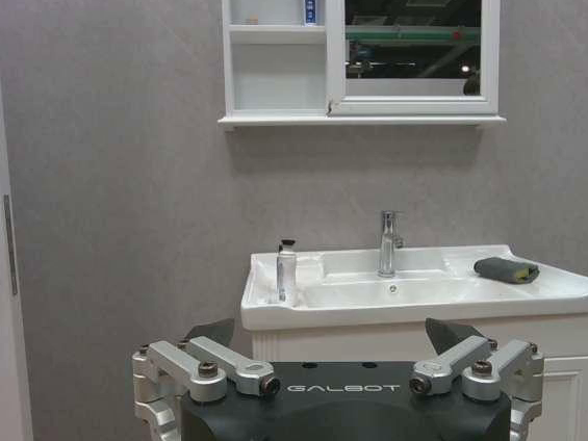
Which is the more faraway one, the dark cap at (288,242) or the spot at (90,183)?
The spot at (90,183), I'd say.
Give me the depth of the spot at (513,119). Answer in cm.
That's 125.8 cm.
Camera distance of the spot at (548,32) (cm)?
Close to 124.0 cm.
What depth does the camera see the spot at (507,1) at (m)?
Looks like 1.227 m.
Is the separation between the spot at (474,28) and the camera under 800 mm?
nope
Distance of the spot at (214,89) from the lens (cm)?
Maybe 122.1 cm.
